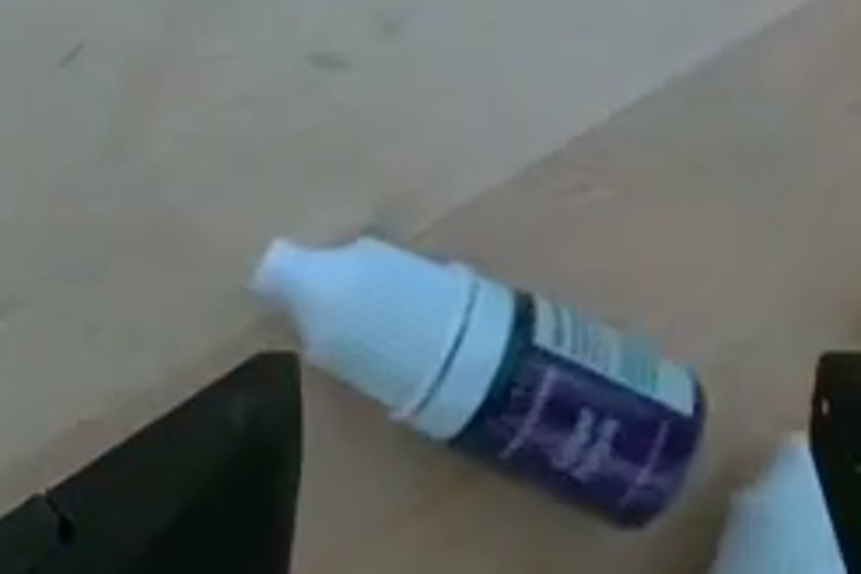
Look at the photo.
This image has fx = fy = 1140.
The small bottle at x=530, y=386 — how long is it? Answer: The overall length of the small bottle at x=530, y=386 works out to 0.052 meters.
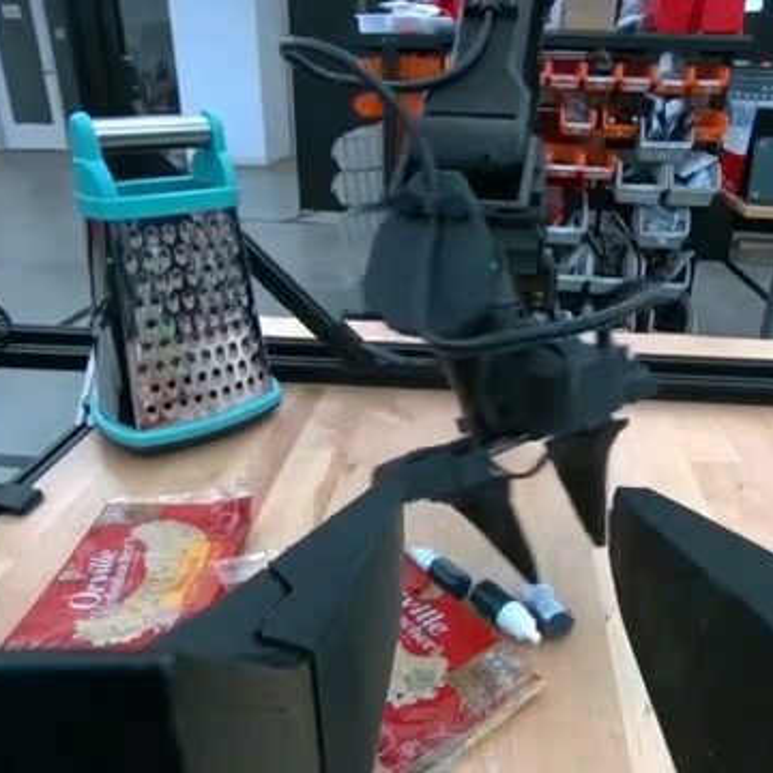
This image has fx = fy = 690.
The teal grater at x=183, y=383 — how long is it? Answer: The overall length of the teal grater at x=183, y=383 works out to 0.257 meters.
